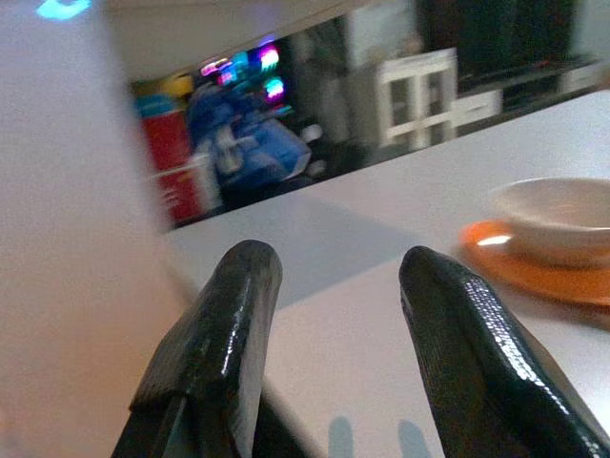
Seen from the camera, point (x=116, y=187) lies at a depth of 15.5 centimeters.
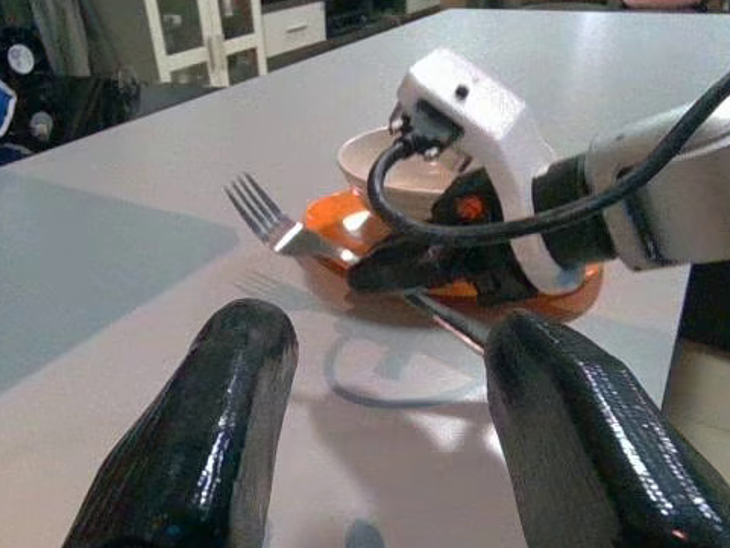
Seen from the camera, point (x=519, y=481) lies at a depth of 9.0 centimeters.
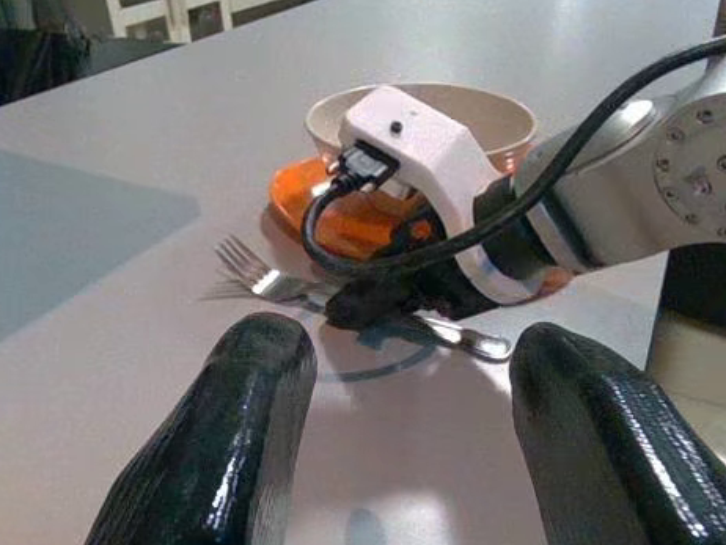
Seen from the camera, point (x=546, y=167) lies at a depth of 24.2 centimeters.
